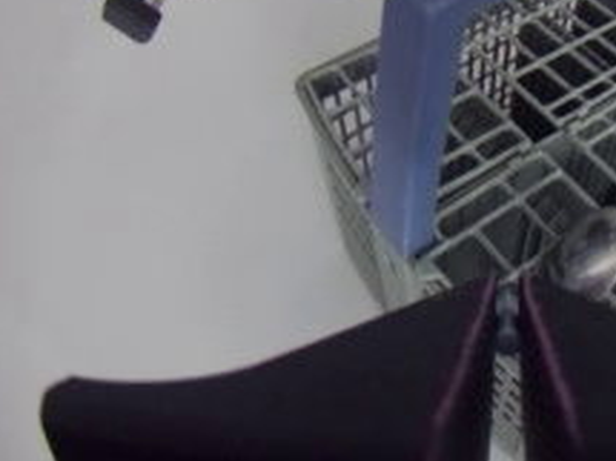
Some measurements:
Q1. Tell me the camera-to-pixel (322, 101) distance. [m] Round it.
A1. 0.23

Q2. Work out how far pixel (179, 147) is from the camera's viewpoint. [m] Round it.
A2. 0.38

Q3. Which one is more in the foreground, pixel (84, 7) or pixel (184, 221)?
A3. pixel (184, 221)

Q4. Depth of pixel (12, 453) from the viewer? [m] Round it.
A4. 0.30

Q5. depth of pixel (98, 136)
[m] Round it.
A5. 0.40

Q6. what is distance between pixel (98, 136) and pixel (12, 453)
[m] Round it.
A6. 0.20

